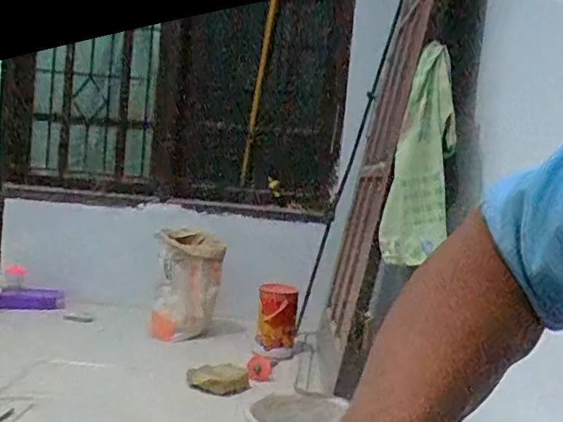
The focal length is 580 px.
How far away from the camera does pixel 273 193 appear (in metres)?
2.33

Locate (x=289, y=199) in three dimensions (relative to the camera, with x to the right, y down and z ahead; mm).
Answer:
(31, -46, 2360)

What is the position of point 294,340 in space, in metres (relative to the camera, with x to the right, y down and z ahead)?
(0.047, 0.479, 2.157)

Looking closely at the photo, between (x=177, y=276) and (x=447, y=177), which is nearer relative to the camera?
(x=447, y=177)

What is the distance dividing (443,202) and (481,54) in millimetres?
385

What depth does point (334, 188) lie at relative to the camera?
231.1 cm

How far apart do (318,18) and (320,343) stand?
1.25 meters

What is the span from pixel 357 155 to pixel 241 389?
38.12 inches

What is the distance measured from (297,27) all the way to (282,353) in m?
1.22

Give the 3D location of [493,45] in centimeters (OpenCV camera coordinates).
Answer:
(53.6, -41.8, 147.5)

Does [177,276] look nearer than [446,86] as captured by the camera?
No

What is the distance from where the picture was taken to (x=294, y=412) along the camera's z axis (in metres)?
1.34

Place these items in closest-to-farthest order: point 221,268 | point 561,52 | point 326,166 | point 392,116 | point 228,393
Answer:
point 561,52 < point 228,393 < point 392,116 < point 221,268 < point 326,166

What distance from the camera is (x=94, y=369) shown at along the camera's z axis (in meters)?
1.89

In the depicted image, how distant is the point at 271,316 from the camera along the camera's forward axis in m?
2.07

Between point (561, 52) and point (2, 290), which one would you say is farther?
point (2, 290)

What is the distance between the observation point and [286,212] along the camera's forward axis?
236.9 cm

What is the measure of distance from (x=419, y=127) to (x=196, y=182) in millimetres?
1318

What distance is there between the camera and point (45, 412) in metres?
1.55

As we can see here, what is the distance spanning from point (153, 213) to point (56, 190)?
417mm

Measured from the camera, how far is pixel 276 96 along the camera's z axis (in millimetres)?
2231

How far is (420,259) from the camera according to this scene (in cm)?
149.6

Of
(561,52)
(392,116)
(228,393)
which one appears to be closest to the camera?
(561,52)
